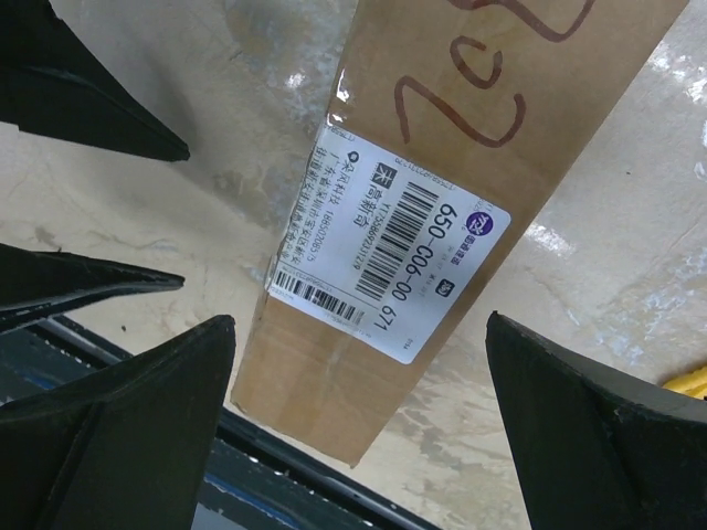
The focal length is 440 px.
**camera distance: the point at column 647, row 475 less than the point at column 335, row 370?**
yes

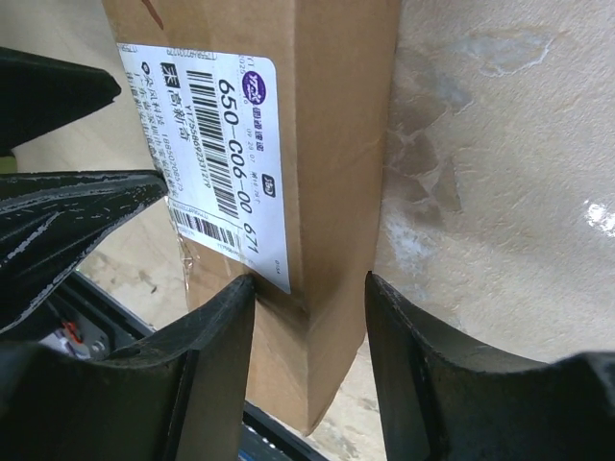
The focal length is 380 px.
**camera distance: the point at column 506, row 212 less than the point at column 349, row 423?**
yes

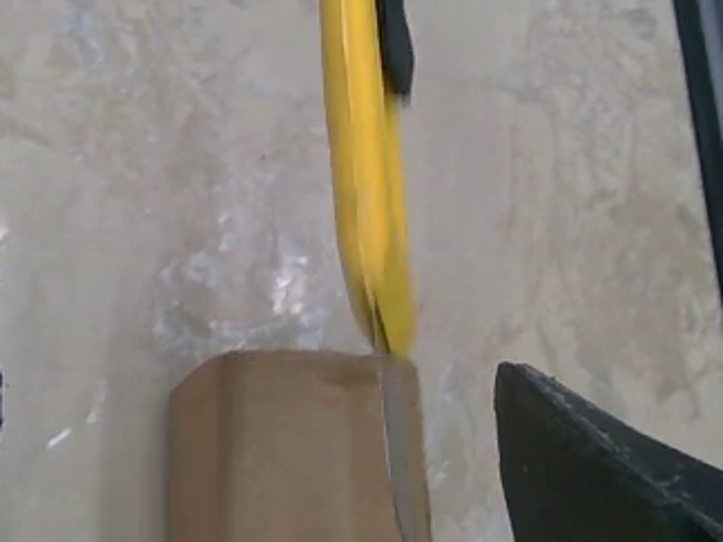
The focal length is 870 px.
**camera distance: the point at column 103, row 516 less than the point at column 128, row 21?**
yes

